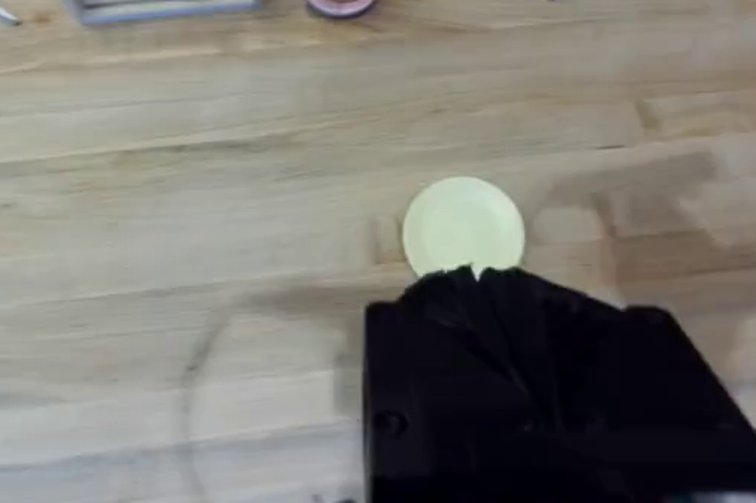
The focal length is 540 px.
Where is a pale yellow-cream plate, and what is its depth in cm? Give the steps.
Location: (465, 229)
Edge pixels: (404, 226), (523, 226)
Size in the image = 523 − 404 = 119 px
Actual size ≈ 11.4 cm
Depth = focal length × actual size ÷ size in the image = 540 × 11.4 ÷ 119 = 51.7 cm
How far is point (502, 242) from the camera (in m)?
0.519
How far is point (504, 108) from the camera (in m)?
0.544
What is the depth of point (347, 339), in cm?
50.4
